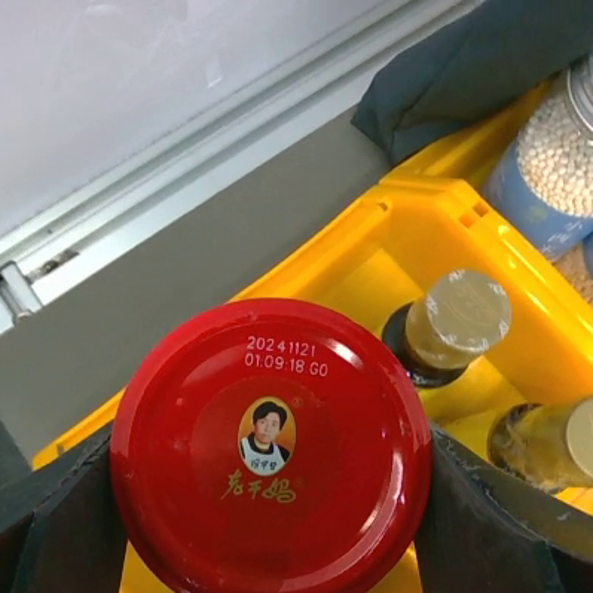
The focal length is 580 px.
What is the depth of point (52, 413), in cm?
32.9
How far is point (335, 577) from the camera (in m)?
0.110
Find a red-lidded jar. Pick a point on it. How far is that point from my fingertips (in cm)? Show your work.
Where the fingertips would meet: at (271, 432), depth ~ 14.9 cm
Red-lidded jar: at (271, 439), depth ~ 11.4 cm
Forward = object depth - fingertip depth = 11.4 - 14.9 = -3.5 cm
Right of the fingertips ~ 0.0 cm
Down from the fingertips ~ -0.3 cm
Total distance = sqrt(forward**2 + right**2 + down**2) = sqrt((-3.5)**2 + 0.0**2 + (-0.3)**2) = 3.5 cm
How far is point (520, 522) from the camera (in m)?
0.081
